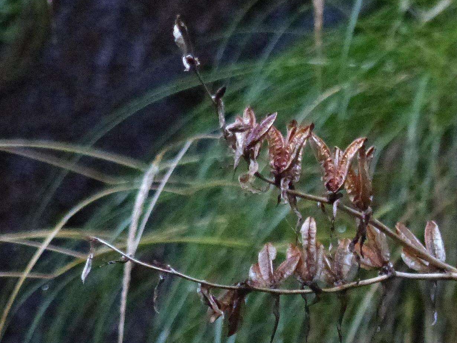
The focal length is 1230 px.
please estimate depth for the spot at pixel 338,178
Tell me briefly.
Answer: It's roughly 27.2 cm from the lens.
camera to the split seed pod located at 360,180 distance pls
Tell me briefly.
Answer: It's 27.4 cm away.
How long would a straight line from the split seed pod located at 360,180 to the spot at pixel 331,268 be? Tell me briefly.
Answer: Close to 2.6 cm.
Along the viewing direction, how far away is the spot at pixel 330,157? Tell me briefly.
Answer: 27.5 cm from the camera.
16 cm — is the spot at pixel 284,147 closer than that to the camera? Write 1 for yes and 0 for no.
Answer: 0
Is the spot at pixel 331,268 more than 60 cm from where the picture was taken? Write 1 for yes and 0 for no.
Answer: 0
